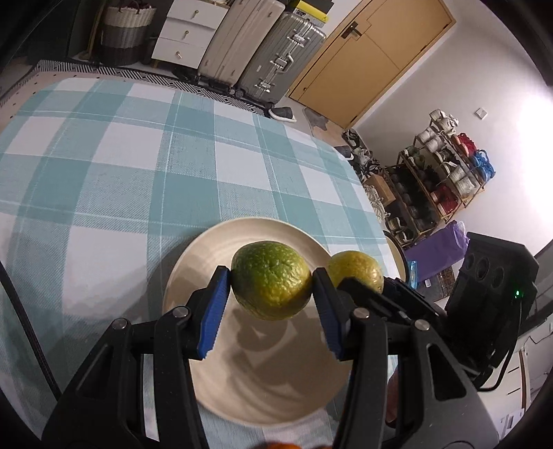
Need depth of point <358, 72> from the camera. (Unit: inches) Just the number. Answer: 68.3
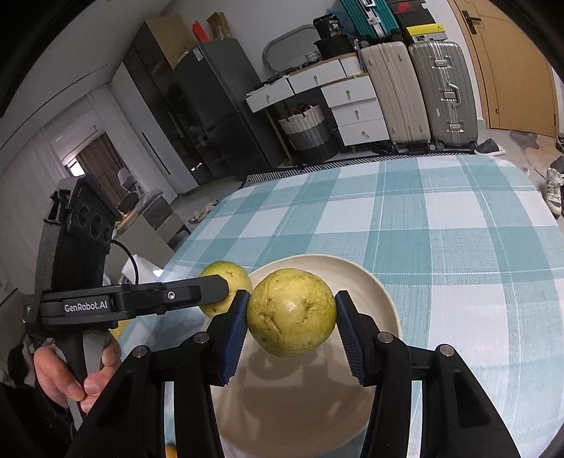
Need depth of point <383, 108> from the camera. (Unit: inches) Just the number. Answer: 41.1
